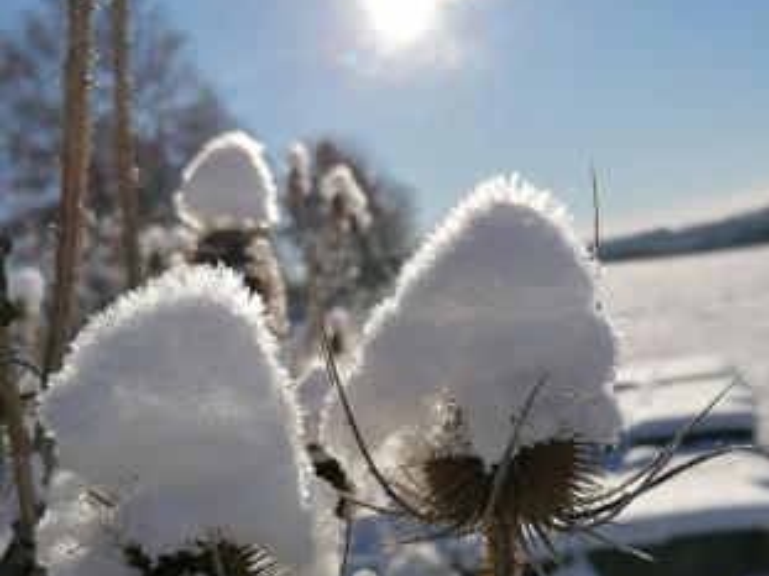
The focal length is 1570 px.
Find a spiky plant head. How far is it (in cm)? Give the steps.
Location: (485, 359)
Endpoints: (426, 515), (547, 194)
Span in the image = √((547 - 426)² + (515 - 194)²) = 343 px
Actual span ≈ 6.5 cm
Distance from the camera = focal length × actual span / span in the image = 1570 × 6.5 / 343 = 29.8 cm
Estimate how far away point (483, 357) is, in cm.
29.3
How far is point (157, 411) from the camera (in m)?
0.28
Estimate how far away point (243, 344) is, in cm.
28.7
